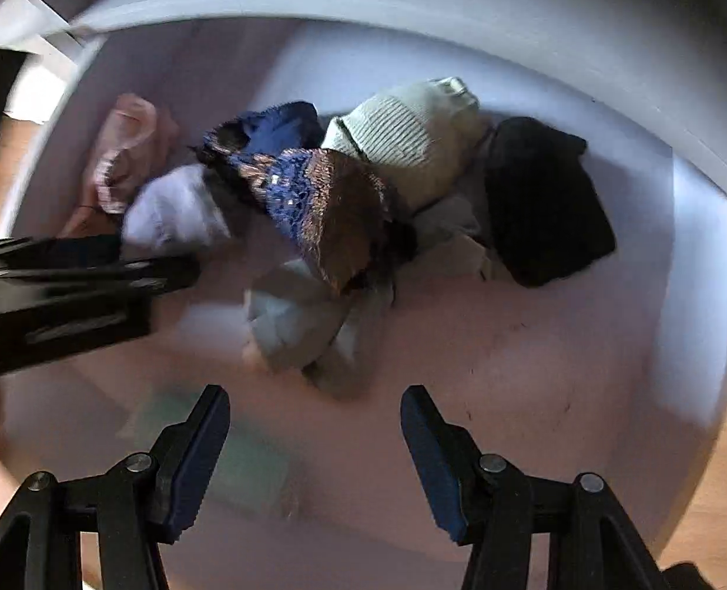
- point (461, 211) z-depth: 18 cm.
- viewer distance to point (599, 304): 19 cm.
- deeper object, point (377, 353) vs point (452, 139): Point (377, 353).
